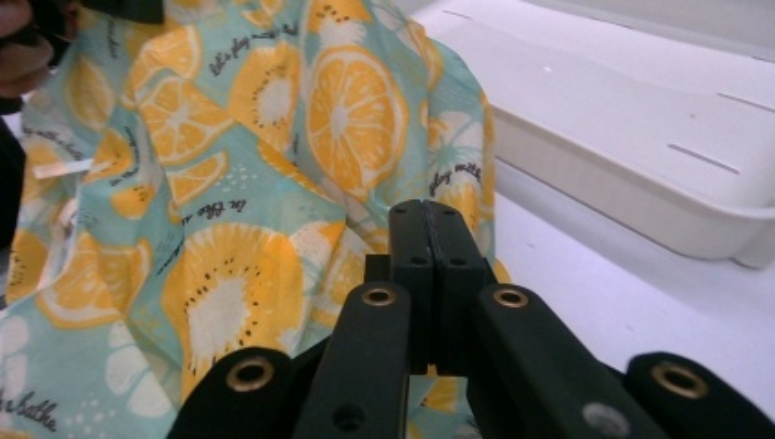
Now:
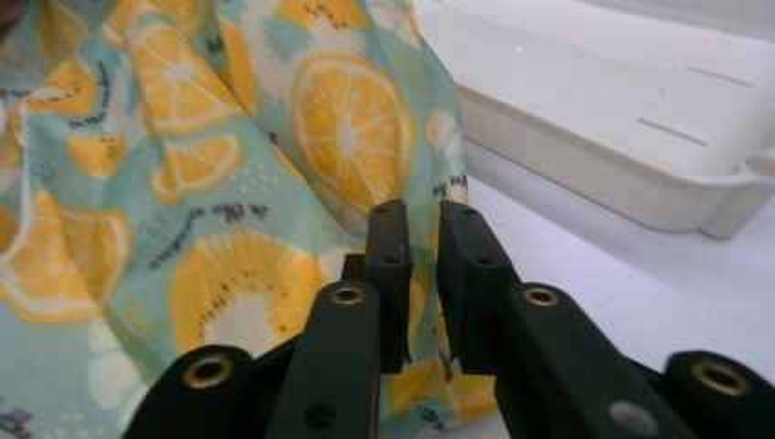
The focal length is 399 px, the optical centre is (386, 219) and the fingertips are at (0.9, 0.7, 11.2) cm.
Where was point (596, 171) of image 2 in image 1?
[630, 197]
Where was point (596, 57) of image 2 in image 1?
[626, 80]
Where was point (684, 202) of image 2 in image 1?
[717, 231]
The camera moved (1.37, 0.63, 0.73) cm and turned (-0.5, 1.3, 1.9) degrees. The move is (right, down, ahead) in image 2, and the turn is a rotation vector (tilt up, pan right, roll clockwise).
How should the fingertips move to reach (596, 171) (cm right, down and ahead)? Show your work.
Match in image 1: (630, 197)
Lens distortion: small
With the camera's turn undone = (630, 197) rotated by (0.5, -1.3, -1.9) degrees = (617, 186)
Parallax in x = 617 - 596 = 21 px
Pixels from centre = 617 - 386 = 231 px
Depth = (focal length * move right - pixels from centre * move ahead) / parallax = (399 * 1.37 - 231 * 0.73) / 21 = (546.63 - 168.63) / 21 = 378 / 21 = 18.0 cm
Right of the camera = (x - centre x) * depth / focal length = (596 - 386) * 18.0 / 399 = 9.5 cm
Down from the camera = (y - centre y) * depth / focal length = (171 - 219) * 18.0 / 399 = -2.2 cm
From the fingertips = (right, down, depth) - fingertips = (9.5, -2.2, 18.0) - (0.9, 0.7, 11.2) = (8.6, -2.9, 6.8) cm
If I closed now, would that point be between the fingertips? no
